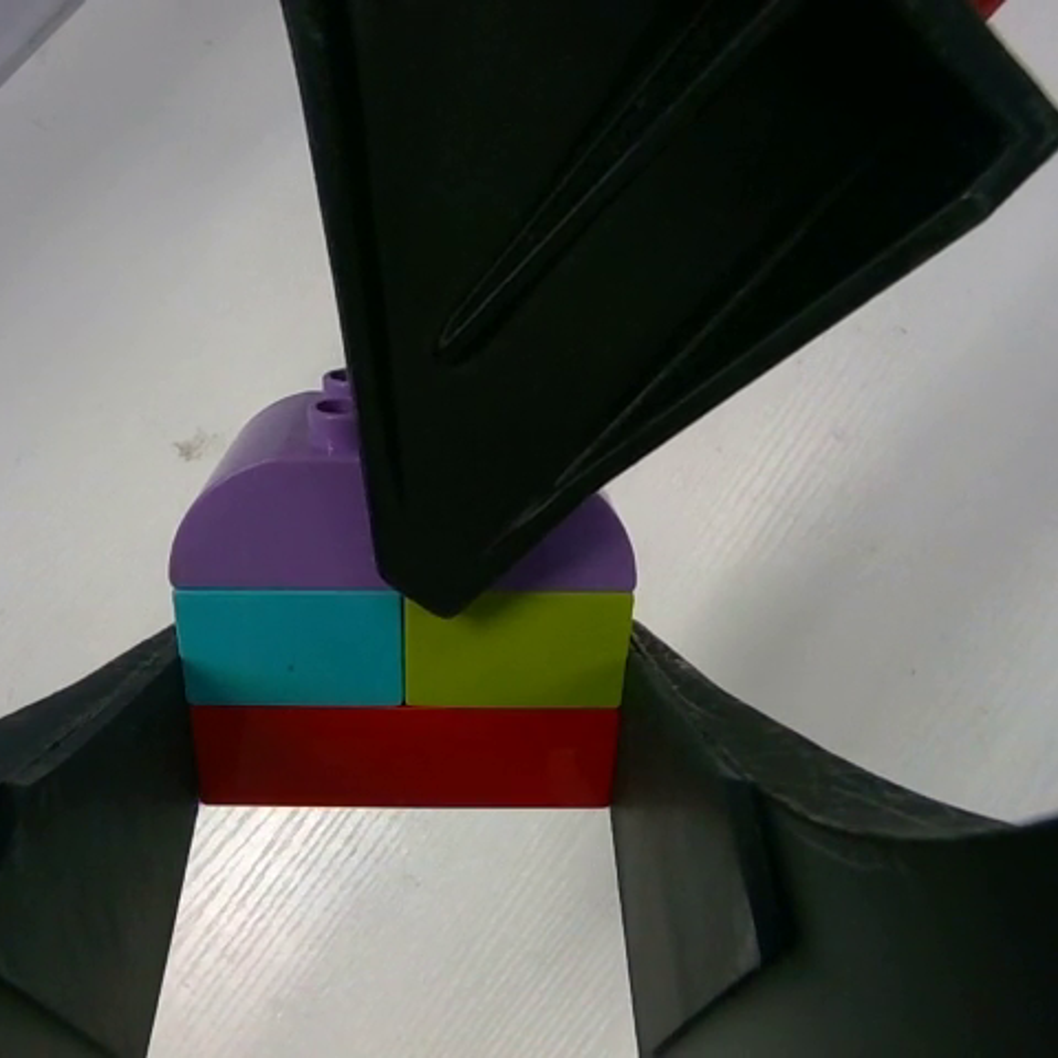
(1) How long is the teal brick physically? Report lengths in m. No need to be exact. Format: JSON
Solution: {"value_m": 0.03}
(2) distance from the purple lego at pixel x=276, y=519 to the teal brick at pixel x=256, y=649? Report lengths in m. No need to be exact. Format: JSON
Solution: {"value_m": 0.02}
